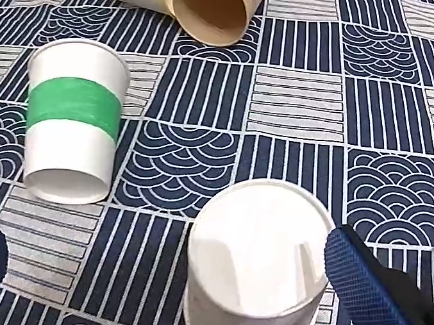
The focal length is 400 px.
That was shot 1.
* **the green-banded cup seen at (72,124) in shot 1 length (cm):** 10.8
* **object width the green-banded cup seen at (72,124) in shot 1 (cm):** 6.0
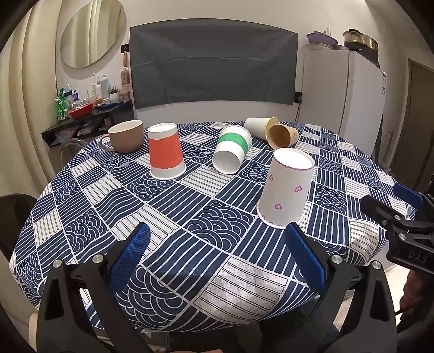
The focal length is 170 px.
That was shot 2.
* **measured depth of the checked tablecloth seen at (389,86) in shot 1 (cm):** 28.7
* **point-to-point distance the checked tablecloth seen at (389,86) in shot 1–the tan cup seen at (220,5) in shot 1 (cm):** 16.5
